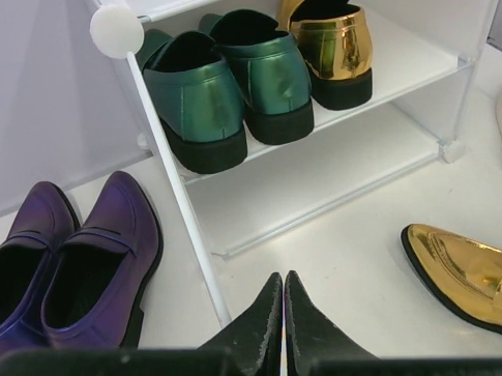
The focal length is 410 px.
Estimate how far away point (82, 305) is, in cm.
45.2
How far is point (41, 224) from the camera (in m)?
0.524
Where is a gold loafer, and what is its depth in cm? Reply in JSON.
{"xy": [328, 28], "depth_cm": 44.7}
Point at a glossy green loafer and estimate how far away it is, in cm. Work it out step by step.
Location: (190, 83)
Endpoints: (173, 38), (224, 168)
Span in the image = √((224 - 173)² + (168 - 38)²) = 140 px
True span ≈ 14.2 cm
Depth = focal length · true span / span in the image = 410 · 14.2 / 140 = 41.6 cm
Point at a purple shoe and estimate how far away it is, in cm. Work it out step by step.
Location: (110, 259)
Endpoints: (61, 252), (150, 276)
Span in the image = √((150 - 61)² + (276 - 252)²) = 92 px
True span ≈ 10.7 cm
Depth = focal length · true span / span in the image = 410 · 10.7 / 92 = 47.7 cm
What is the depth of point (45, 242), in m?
0.492
